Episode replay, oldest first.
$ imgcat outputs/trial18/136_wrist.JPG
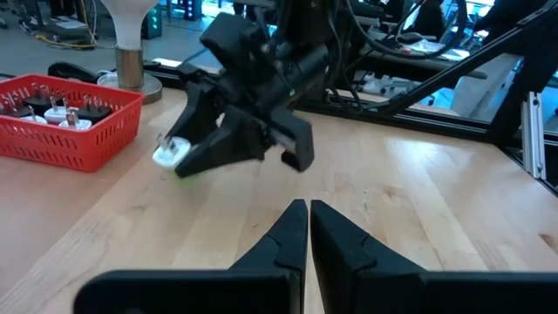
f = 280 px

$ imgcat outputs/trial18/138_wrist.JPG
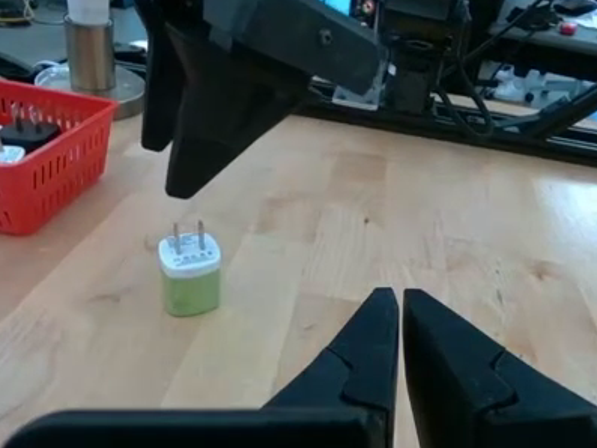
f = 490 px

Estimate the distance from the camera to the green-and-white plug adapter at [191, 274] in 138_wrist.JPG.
About 26cm.
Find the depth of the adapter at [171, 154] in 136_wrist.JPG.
Roughly 25cm.
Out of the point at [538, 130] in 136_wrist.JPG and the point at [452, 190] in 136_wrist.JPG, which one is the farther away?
My answer is the point at [538, 130] in 136_wrist.JPG.
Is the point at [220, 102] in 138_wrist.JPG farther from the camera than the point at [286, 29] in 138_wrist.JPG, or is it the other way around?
The farther one is the point at [220, 102] in 138_wrist.JPG.
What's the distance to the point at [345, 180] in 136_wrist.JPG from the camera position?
Somewhere near 36cm.
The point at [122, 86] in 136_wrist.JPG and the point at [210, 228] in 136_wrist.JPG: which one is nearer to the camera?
The point at [210, 228] in 136_wrist.JPG is nearer.
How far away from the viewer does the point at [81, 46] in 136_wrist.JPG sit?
About 333cm from the camera.
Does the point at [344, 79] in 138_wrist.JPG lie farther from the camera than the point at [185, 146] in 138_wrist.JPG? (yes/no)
no
